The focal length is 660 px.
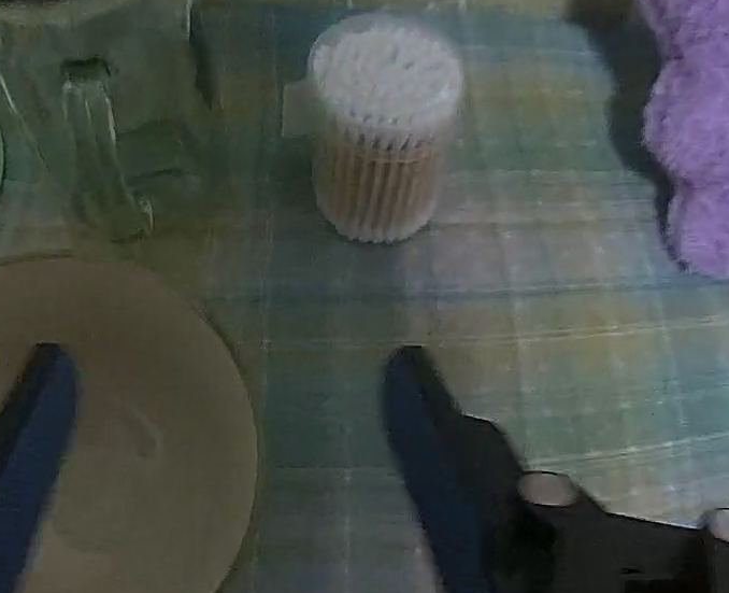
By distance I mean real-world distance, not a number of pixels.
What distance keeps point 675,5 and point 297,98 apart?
0.180 meters

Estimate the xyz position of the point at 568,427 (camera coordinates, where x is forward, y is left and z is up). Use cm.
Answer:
(23.9, -7.7, -5.0)

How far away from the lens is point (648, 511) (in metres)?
0.224

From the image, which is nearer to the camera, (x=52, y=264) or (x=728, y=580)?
(x=728, y=580)

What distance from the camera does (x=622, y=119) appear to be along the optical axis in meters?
0.312

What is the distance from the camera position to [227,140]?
0.958ft

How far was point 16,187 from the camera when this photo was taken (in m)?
0.275

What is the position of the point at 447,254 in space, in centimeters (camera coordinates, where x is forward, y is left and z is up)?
(27.1, -3.4, 1.6)

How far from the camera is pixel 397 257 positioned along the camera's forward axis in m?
0.269

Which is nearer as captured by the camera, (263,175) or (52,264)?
(52,264)

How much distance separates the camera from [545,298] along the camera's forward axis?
0.866ft

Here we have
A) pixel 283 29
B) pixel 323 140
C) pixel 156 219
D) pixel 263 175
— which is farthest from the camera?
pixel 283 29

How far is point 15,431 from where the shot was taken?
0.285 feet

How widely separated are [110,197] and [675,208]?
9.24 inches

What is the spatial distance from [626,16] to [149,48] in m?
0.278

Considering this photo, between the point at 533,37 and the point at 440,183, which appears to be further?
the point at 533,37

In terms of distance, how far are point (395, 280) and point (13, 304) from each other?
145 mm

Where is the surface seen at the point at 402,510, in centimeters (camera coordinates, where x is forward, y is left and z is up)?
(22.3, -1.5, -7.4)

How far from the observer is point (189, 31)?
192 millimetres

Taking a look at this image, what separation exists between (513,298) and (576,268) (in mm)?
33

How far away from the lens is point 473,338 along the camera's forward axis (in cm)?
25.5

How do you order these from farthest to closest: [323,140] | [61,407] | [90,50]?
[323,140] > [90,50] > [61,407]
